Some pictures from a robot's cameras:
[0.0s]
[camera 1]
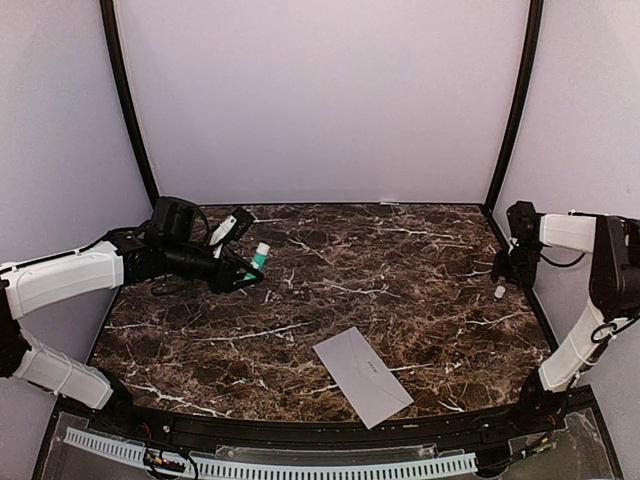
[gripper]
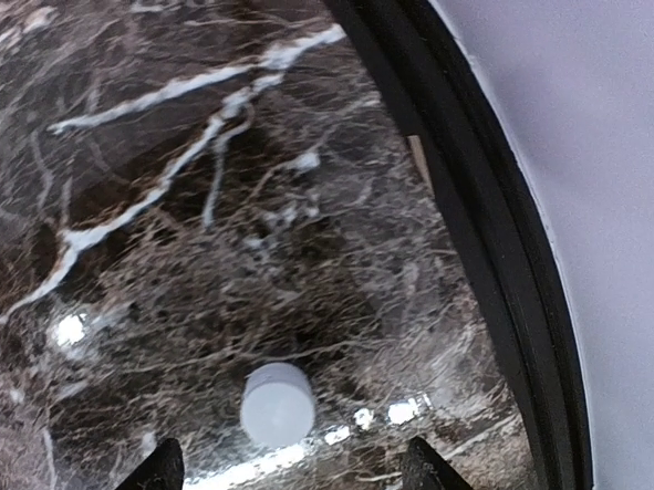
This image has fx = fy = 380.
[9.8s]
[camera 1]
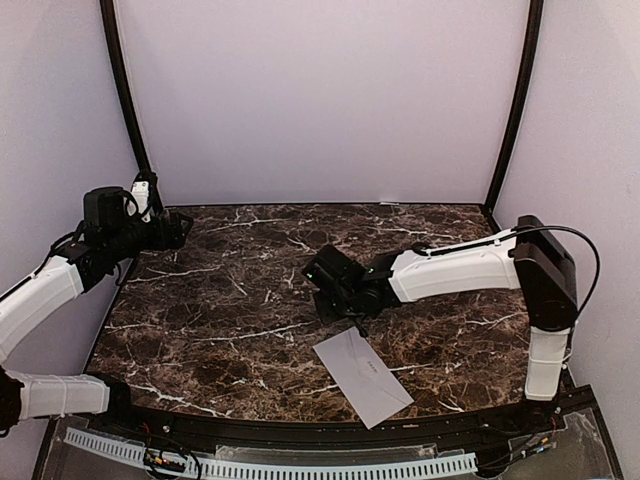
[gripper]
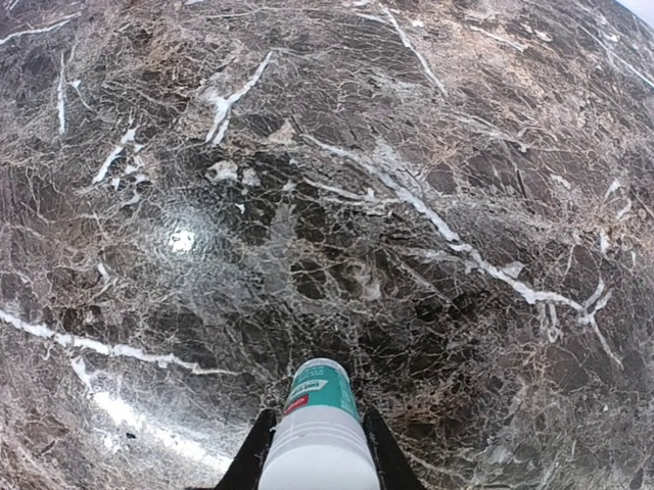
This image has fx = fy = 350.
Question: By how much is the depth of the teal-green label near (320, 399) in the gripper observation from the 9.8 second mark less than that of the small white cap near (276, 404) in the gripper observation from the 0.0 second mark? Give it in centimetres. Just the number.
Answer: 2.4

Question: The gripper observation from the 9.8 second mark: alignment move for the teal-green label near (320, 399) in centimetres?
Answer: 0.0 to the right, 1.1 up

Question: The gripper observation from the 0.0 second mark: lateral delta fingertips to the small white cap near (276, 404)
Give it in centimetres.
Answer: 0.5 to the left

